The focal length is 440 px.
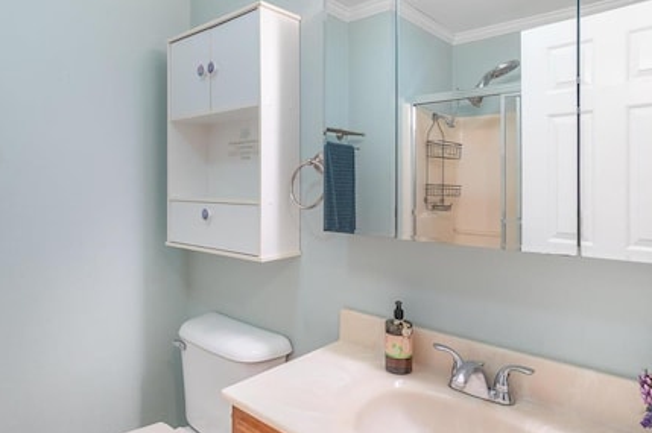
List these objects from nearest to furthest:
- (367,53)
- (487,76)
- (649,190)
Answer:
(649,190), (487,76), (367,53)

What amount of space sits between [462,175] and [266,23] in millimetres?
778

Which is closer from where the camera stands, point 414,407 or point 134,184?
point 414,407

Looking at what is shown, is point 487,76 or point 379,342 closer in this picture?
point 487,76

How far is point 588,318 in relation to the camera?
980mm

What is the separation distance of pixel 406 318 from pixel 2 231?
1322mm

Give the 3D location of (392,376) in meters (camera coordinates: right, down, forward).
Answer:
(0.17, 0.41, 1.18)

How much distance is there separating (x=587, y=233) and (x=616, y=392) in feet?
1.09

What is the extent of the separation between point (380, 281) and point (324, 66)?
70cm

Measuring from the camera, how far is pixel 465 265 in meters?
1.15

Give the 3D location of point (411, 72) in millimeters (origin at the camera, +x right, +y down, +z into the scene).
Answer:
(231, -395, 1160)

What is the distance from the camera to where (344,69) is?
1.32m

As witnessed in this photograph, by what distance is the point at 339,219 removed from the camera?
4.39 ft

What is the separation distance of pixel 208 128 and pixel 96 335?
0.91 meters

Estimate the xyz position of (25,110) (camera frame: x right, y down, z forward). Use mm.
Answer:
(-1031, -366, 1433)

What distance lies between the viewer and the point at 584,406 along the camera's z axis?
0.98 meters

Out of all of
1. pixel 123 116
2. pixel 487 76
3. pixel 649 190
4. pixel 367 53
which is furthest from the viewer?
pixel 123 116

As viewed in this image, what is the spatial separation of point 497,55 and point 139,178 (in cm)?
141

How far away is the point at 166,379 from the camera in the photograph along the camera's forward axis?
1914 mm

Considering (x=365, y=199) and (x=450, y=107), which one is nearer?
(x=450, y=107)

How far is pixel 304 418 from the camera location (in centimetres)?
96

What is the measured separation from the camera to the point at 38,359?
5.05 ft

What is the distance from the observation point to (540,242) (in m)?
0.97
